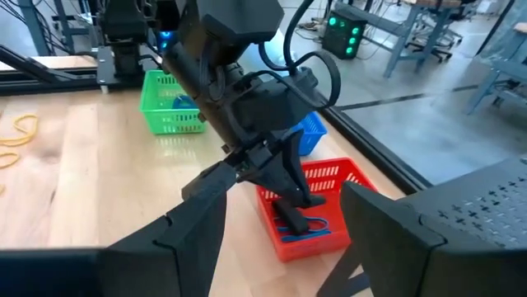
Query: how far do I still have to push forward to be even with the red basket @ (x=328, y=172)
[A] 0.25 m
[B] 0.14 m
Result: A
Query: how far do I still have to push forward to be even with the blue basket @ (x=319, y=131)
[A] 0.23 m
[B] 0.16 m
[C] 0.48 m
[D] 0.33 m
Result: D
Query: How far apart sideways are the gripper tips and the red basket @ (x=328, y=172), and in what direction?
[A] left: 0.08 m
[B] right: 0.08 m
Result: B
Query: Is the blue basket @ (x=319, y=131) left or right of the gripper, and by how much?
[A] right: 0.08 m
[B] left: 0.08 m
Result: A
